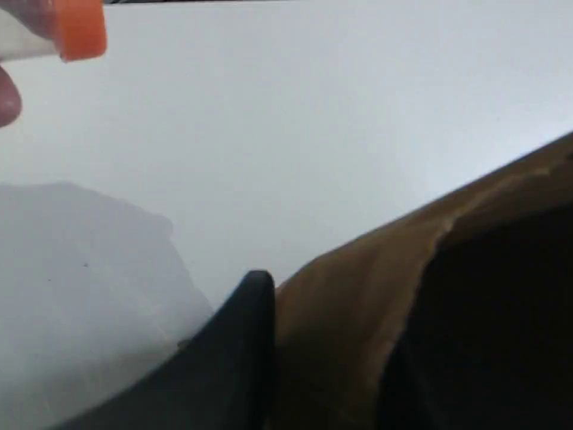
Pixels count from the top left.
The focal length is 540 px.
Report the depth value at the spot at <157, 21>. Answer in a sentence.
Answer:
Along the camera's viewing axis, the spot at <157, 21> is 0.359m out.
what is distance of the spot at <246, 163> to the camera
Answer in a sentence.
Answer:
In camera coordinates, the spot at <246, 163> has a depth of 0.351m.
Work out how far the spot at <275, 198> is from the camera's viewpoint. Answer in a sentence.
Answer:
From the lens, the spot at <275, 198> is about 0.350m away.
